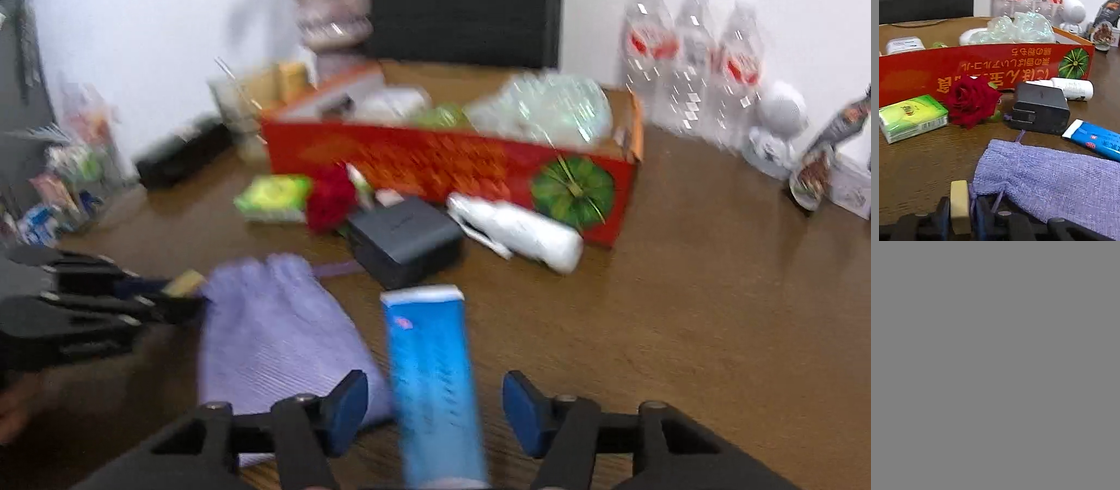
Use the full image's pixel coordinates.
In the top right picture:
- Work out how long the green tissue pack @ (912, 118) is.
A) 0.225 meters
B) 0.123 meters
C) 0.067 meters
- C
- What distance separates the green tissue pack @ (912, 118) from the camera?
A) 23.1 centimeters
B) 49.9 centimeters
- A
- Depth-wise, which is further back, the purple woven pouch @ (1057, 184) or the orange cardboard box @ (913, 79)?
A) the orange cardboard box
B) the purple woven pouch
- A
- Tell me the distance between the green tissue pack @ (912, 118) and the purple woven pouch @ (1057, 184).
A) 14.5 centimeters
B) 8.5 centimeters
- A
